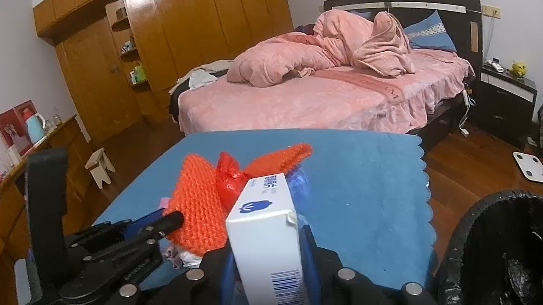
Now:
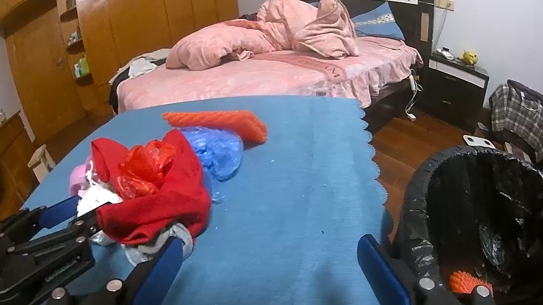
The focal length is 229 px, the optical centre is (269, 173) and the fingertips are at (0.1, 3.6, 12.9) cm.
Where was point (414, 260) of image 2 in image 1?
[446, 298]
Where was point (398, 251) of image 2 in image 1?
[437, 290]
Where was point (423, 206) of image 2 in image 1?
[461, 255]
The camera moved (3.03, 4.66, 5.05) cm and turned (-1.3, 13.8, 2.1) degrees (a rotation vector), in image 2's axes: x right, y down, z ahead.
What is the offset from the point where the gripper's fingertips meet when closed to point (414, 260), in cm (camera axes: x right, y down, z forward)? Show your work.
Same point in image 1: (446, 298)
Lens distortion: too large to triangulate
Estimated depth ≈ 12.1 cm
Right of the camera ≈ 9.6 cm
Down from the camera ≈ 5.8 cm
Offset = (right, down, depth) − fingertips = (9.6, 5.8, 12.1) − (0.1, 3.6, 12.9) = (9.5, 2.2, -0.8) cm
Between the fingers? no
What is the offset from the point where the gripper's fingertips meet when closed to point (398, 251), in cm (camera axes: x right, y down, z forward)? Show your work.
Same point in image 1: (437, 290)
Lens distortion: too large to triangulate
Estimated depth ≈ 14.1 cm
Right of the camera ≈ 9.4 cm
Down from the camera ≈ 5.7 cm
Offset = (right, down, depth) − fingertips = (9.4, 5.7, 14.1) − (0.1, 3.6, 12.9) = (9.3, 2.1, 1.2) cm
Between the fingers? no
